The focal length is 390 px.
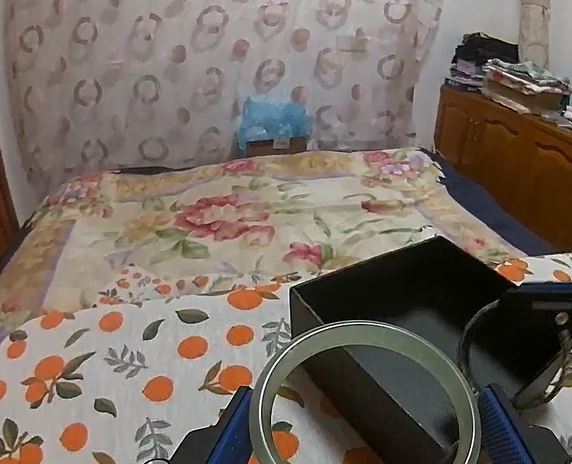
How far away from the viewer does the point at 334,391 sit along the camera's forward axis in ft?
0.678

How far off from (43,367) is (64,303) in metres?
0.529

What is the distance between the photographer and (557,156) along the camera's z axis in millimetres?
1295

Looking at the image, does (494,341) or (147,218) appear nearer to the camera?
(494,341)

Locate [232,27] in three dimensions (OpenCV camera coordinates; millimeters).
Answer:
(-311, -1024, 1753)

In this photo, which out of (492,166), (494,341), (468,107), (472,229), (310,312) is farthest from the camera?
(468,107)

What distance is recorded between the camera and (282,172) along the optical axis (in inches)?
51.39

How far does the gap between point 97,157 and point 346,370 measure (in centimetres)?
205.4

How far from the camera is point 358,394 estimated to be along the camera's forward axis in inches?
7.14

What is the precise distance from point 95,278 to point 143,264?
120 millimetres

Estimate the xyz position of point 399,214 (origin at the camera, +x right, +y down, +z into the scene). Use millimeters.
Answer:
(310, -50, 1038)

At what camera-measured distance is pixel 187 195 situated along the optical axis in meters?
1.195

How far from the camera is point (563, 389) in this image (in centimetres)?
20.2

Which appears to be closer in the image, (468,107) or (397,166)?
(397,166)

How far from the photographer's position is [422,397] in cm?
20.2

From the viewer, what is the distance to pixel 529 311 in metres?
0.148

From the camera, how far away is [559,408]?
0.619ft

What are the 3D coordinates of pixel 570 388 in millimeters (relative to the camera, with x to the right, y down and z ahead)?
(196, 106, 201)

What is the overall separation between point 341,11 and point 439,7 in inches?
22.06

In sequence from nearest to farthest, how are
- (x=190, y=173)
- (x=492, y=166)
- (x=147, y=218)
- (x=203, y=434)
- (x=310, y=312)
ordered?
(x=203, y=434) → (x=310, y=312) → (x=147, y=218) → (x=190, y=173) → (x=492, y=166)

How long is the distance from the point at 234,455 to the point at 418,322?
7.88 inches

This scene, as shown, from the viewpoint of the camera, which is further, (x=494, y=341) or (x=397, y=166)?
(x=397, y=166)

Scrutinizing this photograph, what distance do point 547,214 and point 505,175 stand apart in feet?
1.080
